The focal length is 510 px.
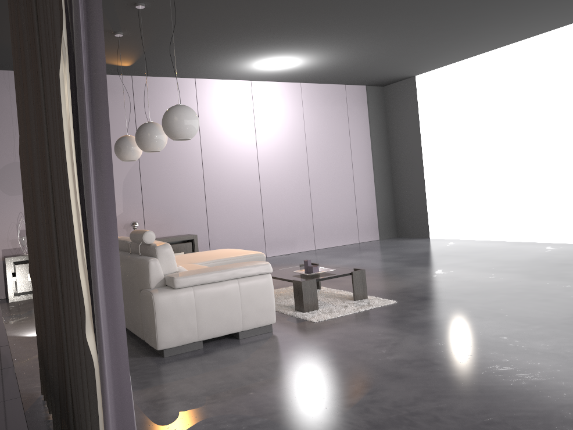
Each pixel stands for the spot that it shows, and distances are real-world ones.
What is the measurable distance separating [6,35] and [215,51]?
2443 millimetres

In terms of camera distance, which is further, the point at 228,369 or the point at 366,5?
the point at 366,5

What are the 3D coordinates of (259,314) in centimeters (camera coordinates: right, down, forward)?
(-20, 74, 388)

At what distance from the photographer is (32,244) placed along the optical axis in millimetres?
2838

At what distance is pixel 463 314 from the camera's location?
13.1 ft

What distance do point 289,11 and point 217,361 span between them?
3799 mm

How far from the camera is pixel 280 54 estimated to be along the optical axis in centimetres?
713

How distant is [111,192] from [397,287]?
12.8 feet

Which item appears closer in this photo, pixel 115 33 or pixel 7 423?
pixel 7 423

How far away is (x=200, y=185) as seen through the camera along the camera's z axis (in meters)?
8.13

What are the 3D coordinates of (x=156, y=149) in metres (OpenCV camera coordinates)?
(-1.25, -0.63, 4.89)

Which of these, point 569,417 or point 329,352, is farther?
point 329,352

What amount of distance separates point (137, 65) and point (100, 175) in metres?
5.75

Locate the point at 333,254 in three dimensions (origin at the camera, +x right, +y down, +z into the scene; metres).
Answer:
(0.75, 0.64, 8.33)

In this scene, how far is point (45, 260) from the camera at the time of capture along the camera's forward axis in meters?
2.37

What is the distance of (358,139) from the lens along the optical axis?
9760 millimetres

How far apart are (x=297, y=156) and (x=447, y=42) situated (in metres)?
3.10

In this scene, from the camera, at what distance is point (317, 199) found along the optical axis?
9268mm

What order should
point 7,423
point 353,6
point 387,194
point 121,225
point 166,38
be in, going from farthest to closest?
point 387,194, point 121,225, point 166,38, point 353,6, point 7,423

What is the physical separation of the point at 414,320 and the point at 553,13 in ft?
15.5

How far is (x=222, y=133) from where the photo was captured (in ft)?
27.3

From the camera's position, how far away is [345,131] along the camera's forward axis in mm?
9606

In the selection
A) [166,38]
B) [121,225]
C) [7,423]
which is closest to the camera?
[7,423]
